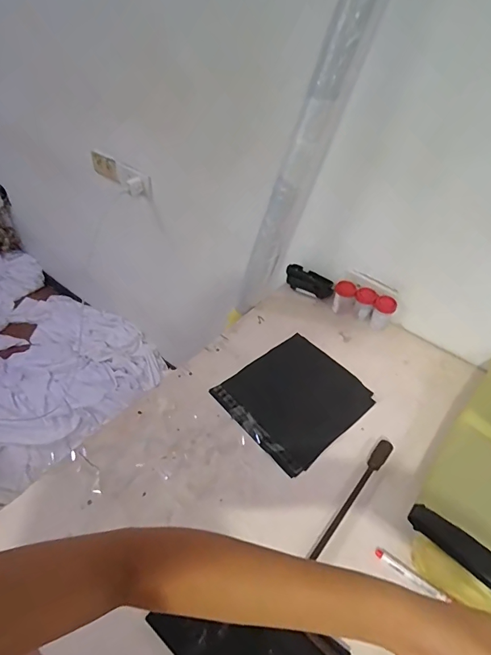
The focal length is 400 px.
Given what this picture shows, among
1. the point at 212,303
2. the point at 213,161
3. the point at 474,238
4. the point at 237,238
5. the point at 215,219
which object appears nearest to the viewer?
the point at 474,238

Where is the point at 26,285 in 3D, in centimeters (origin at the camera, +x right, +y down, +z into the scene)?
(-114.0, -22.0, 208.8)

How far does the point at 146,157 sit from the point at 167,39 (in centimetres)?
38.2

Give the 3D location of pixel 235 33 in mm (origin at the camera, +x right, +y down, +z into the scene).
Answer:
(-21, -625, 853)

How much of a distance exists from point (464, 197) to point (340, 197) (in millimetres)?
229

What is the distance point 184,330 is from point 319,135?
1.549m

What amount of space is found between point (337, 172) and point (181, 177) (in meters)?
0.562

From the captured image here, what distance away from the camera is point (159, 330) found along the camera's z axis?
208.2 centimetres

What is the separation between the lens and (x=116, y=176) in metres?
1.264

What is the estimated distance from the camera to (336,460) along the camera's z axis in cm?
64.7

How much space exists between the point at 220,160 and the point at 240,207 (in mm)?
293

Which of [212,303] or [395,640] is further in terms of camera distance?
[212,303]

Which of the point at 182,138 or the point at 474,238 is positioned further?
the point at 182,138

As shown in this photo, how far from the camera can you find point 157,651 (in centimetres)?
50.7

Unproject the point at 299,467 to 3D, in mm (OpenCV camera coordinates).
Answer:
(86, 223, 639)

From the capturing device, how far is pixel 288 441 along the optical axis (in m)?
0.670

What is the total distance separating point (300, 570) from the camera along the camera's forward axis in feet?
1.038

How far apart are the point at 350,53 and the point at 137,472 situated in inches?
26.90

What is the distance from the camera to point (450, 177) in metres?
0.686

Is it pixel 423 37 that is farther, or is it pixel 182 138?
pixel 182 138

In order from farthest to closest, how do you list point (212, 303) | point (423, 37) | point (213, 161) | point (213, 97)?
1. point (212, 303)
2. point (213, 161)
3. point (213, 97)
4. point (423, 37)

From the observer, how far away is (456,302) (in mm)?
781

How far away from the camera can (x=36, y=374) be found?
151.9 centimetres
